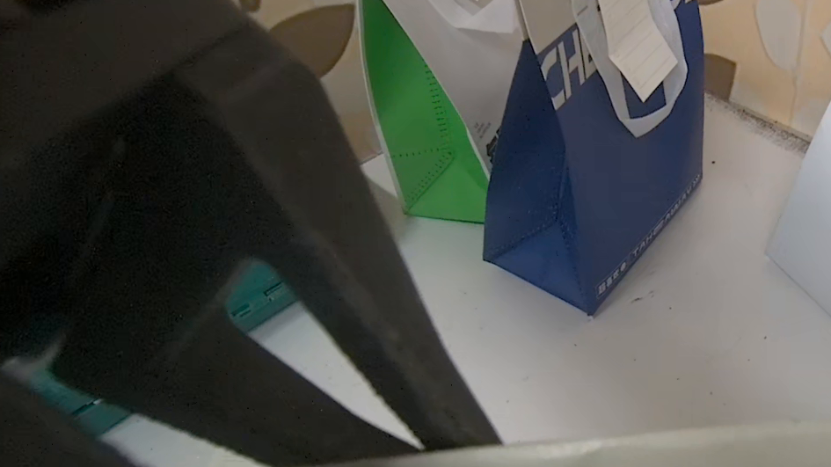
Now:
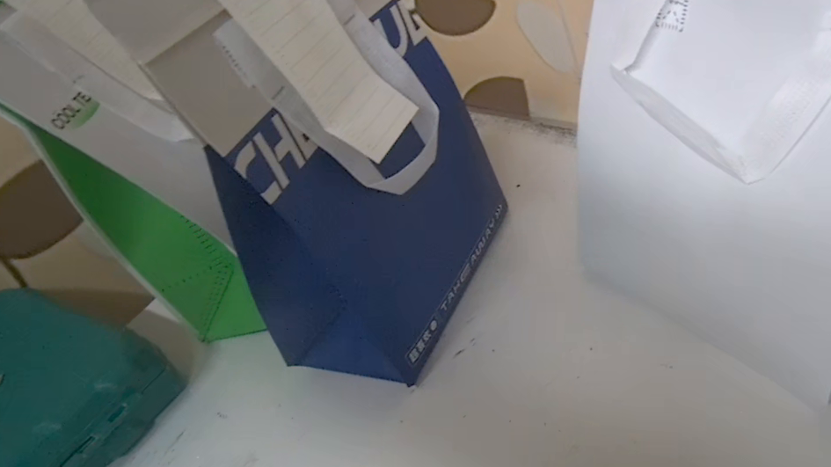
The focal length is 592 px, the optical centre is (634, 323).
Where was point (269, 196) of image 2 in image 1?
[556, 102]
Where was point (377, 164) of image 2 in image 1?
[634, 103]
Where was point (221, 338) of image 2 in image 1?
[421, 215]
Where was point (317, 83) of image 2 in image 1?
[620, 12]
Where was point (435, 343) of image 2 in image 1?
[618, 283]
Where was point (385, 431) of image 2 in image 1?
[554, 349]
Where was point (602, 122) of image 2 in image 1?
out of view
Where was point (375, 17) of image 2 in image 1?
out of view
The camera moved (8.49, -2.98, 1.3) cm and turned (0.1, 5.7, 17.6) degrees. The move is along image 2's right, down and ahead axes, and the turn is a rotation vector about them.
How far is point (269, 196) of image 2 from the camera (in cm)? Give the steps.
Match in image 1: (556, 102)
Lens distortion: small, but non-square pixels can throw off triangulation
Estimated depth: about 31.6 cm
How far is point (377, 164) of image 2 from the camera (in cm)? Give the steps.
Match in image 1: (634, 103)
Lens distortion: small, but non-square pixels can throw off triangulation
Estimated depth: about 37.8 cm
